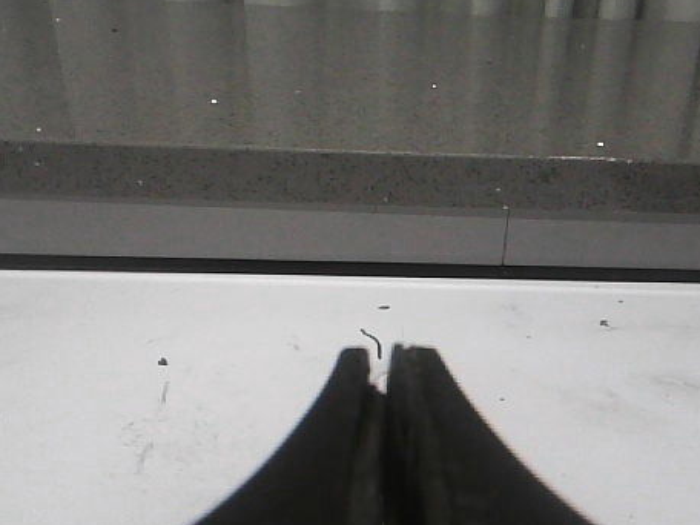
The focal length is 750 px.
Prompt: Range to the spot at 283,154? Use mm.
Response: ~511 mm

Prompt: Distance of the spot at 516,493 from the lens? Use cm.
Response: ~7.8 cm

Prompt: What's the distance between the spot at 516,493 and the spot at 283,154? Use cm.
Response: ~44.8 cm

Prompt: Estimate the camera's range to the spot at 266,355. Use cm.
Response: ~45.9 cm

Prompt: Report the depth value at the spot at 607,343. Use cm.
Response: ~47.5 cm

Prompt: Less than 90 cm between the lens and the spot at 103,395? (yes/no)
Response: yes

